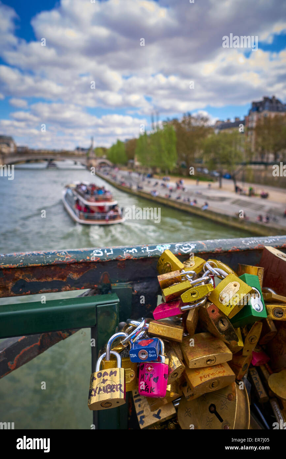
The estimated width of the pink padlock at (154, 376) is 3 centimeters.
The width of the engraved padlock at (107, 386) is 4 centimeters.
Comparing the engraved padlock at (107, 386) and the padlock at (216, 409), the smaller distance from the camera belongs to the engraved padlock.
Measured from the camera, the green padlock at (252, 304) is 38 centimeters away.
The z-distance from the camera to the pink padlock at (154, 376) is 37 centimeters.
